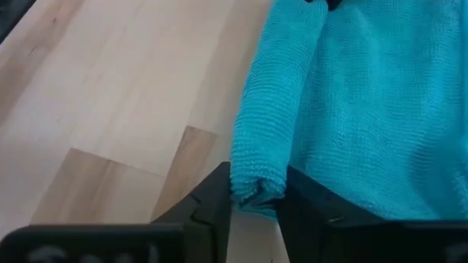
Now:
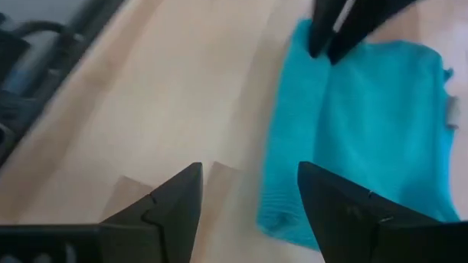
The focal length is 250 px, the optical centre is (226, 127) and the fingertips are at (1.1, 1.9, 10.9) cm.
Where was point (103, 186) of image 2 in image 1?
[47, 162]
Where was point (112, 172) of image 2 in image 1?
[60, 145]
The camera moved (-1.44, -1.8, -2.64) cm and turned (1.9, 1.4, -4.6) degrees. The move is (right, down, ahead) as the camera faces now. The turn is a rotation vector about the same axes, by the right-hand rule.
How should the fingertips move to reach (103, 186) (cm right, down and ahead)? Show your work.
Same point in image 1: (47, 162)
Lens distortion: small
With the camera's turn undone = (47, 162) rotated by (-1.9, -1.4, 4.6) degrees = (34, 156)
Parallax in x = 34 - 103 = -69 px
Pixels from centre = 34 - 226 = -192 px
Depth = (focal length * move right - pixels from centre * move ahead) / parallax = (250 * (-1.44) - (-192) * (-2.64)) / (-69) = (-360 - 506.88) / (-69) = -866.88 / (-69) = 12.6 cm
Right of the camera = (x - centre x) * depth / focal length = (103 - 226) * 12.6 / 250 = -6.2 cm
Down from the camera = (y - centre y) * depth / focal length = (186 - 127) * 12.6 / 250 = 3.0 cm
Offset = (right, down, depth) - fingertips = (-6.2, 3.0, 12.6) - (1.1, 1.9, 10.9) = (-7.3, 1.1, 1.7) cm
Is that point where the fingertips would close? no
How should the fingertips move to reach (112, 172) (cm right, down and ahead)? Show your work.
Same point in image 1: (60, 145)
Lens distortion: small
With the camera's turn undone = (60, 145) rotated by (-1.9, -1.4, 4.6) degrees = (49, 140)
Parallax in x = 49 - 112 = -63 px
Pixels from centre = 49 - 226 = -177 px
Depth = (focal length * move right - pixels from centre * move ahead) / parallax = (250 * (-1.44) - (-177) * (-2.64)) / (-63) = (-360 - 467.28) / (-63) = -827.28 / (-63) = 13.1 cm
Right of the camera = (x - centre x) * depth / focal length = (112 - 226) * 13.1 / 250 = -6.0 cm
Down from the camera = (y - centre y) * depth / focal length = (172 - 127) * 13.1 / 250 = 2.4 cm
Offset = (right, down, depth) - fingertips = (-6.0, 2.4, 13.1) - (1.1, 1.9, 10.9) = (-7.1, 0.5, 2.2) cm
Is that point where the fingertips would close? no
